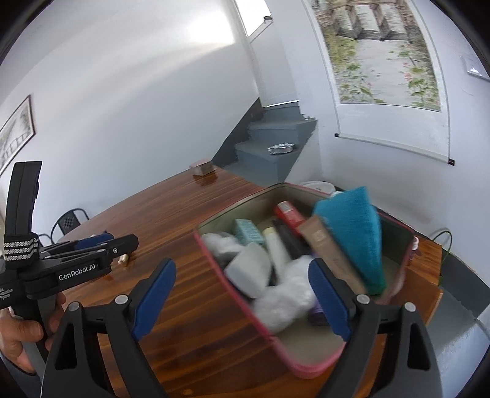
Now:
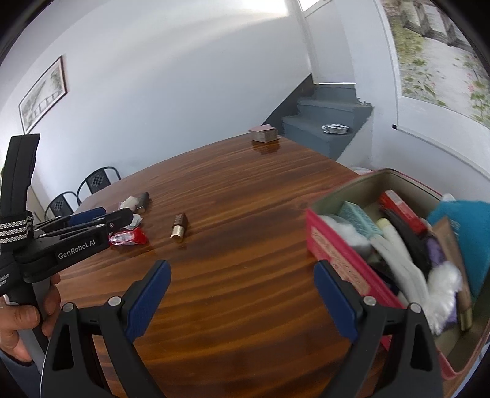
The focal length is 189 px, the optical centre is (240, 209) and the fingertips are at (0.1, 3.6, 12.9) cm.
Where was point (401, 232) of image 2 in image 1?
[285, 237]
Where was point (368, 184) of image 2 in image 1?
[261, 200]
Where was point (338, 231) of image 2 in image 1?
[213, 245]
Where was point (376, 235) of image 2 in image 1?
[250, 243]
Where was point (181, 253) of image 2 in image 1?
[126, 273]
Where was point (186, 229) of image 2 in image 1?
[130, 256]
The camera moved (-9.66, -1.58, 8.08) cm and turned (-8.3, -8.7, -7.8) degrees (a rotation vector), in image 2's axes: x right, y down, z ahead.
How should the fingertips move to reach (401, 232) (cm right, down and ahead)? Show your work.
In image 1: (285, 237)
Lens distortion: too large to triangulate
Depth by eye ≈ 15.6 cm
Right of the camera ≈ 18.4 cm
Down from the camera ≈ 2.7 cm
Offset = (right, down, depth) − fingertips = (18.4, 2.7, 15.6) − (0.1, 3.6, 12.9) = (18.3, -0.9, 2.7) cm
Would the fingertips close on that exact spot? no
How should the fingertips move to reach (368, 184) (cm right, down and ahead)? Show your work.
In image 1: (261, 200)
Lens distortion: too large to triangulate
Depth by eye ≈ 22.8 cm
Right of the camera ≈ 18.6 cm
Down from the camera ≈ -3.7 cm
Offset = (right, down, depth) − fingertips = (18.6, -3.7, 22.8) − (0.1, 3.6, 12.9) = (18.5, -7.3, 9.9) cm
Would the fingertips close on that exact spot? no
